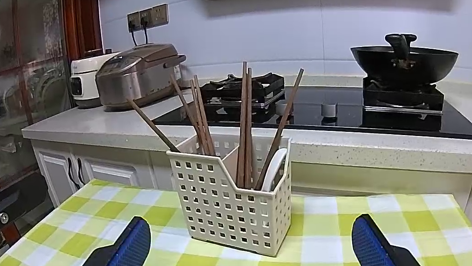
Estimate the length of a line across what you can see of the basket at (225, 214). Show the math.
Actual span ≈ 16.3 cm
Opposite edges: (228, 134), (228, 246)
Apparent span = 246 - 134 = 112 px
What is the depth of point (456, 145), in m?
0.417
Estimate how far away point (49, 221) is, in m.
0.461
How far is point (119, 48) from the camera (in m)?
1.310
